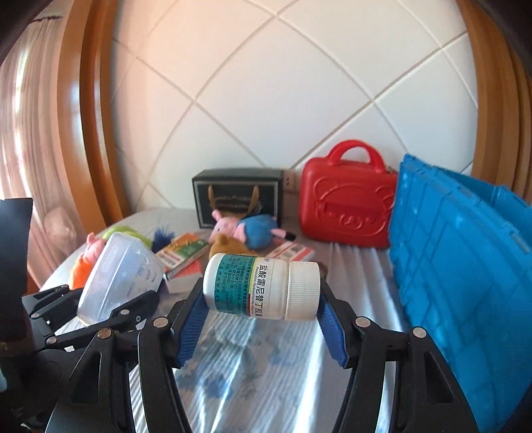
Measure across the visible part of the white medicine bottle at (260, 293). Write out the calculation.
Real size: about 2.9 cm
Edges: (258, 318), (264, 257)
Apparent size = sqrt((264 - 258)^2 + (318 - 257)^2) = 61 px
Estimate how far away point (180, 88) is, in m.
0.57
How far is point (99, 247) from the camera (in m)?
0.37
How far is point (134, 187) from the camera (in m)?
0.82
